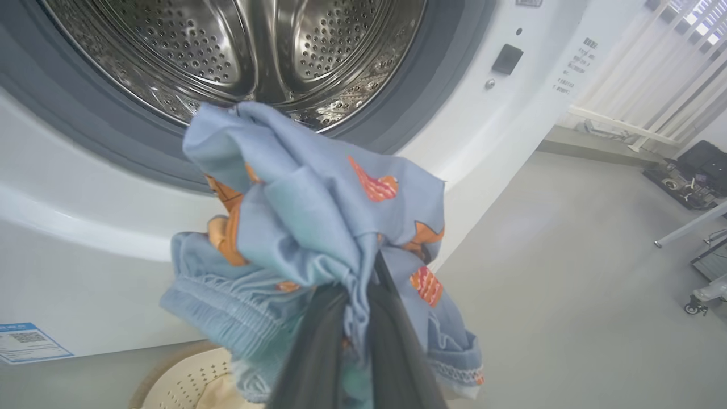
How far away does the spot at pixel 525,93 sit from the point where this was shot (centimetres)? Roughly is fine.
The spot at pixel 525,93 sits about 25cm away.
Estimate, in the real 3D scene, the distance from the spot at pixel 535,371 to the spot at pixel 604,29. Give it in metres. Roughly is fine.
0.57m
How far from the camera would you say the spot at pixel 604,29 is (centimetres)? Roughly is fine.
Estimated at 22cm.
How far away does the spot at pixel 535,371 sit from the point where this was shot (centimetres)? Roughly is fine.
Roughly 52cm.
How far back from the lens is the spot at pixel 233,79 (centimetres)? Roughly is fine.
Around 47cm.
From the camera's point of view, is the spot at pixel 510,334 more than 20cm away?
Yes.
